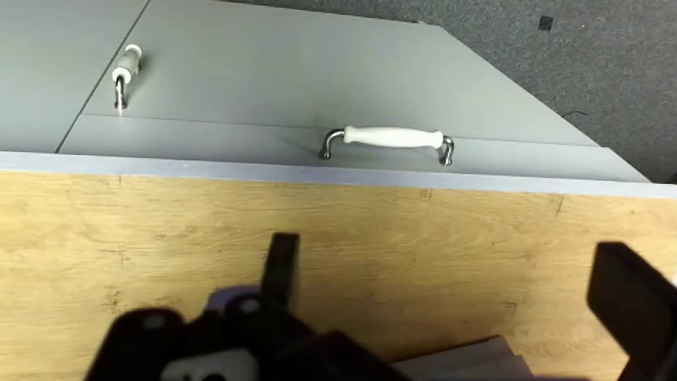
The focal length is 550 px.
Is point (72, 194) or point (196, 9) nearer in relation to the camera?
point (72, 194)

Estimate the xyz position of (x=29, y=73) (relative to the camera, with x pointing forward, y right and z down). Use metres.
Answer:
(0.575, -0.325, -0.123)

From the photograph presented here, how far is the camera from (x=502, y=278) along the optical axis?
0.502m

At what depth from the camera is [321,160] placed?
0.508 meters

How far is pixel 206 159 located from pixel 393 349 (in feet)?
0.819

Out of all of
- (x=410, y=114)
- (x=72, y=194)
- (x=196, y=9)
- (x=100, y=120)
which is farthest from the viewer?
(x=196, y=9)

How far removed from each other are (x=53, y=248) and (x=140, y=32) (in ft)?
1.453

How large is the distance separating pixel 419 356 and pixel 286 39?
52.8cm

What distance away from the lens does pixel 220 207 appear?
0.416m

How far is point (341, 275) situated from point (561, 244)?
20.2 cm

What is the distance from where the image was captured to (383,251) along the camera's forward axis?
0.463 m

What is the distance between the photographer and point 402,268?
0.475 metres

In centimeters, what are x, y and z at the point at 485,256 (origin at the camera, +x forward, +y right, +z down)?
(48.6, 13.1, 5.9)

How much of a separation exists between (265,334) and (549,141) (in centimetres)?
59.4

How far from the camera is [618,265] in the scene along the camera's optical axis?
145 mm

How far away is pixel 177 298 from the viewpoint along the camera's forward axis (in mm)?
449

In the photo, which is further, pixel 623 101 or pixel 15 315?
pixel 623 101

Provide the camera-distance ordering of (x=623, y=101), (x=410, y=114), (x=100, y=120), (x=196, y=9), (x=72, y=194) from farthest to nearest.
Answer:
(x=623, y=101) → (x=196, y=9) → (x=410, y=114) → (x=100, y=120) → (x=72, y=194)

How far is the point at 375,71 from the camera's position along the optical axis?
2.523 ft

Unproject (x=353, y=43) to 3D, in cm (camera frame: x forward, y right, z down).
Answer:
(88.6, 2.4, -23.6)

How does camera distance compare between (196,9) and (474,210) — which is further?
(196,9)

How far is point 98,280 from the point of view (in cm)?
42.7

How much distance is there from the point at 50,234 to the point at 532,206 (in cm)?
38.5
